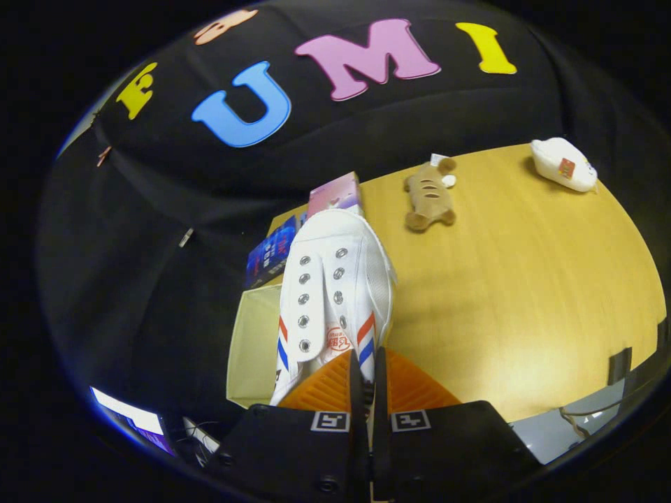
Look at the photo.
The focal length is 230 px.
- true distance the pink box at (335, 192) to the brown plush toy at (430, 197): 27.9cm
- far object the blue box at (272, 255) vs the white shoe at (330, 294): the blue box
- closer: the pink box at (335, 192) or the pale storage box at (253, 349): the pale storage box
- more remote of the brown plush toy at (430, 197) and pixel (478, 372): the brown plush toy at (430, 197)
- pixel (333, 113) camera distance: 60.1cm
